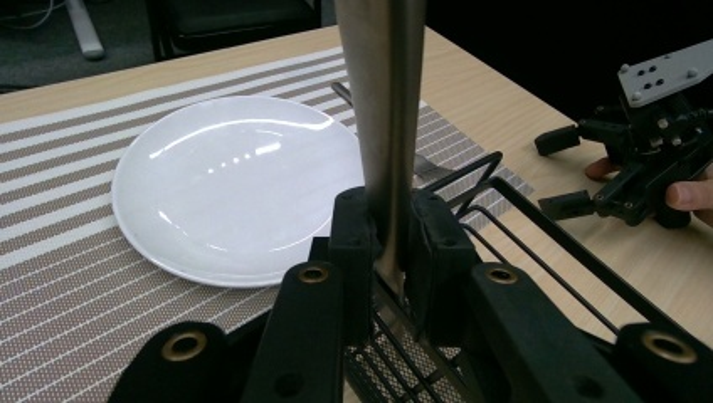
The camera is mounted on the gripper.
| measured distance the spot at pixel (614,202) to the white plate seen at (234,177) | 30.8 centimetres. |
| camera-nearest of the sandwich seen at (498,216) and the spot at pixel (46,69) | No sandwich in this image. |
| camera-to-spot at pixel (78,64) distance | 137.8 centimetres. |
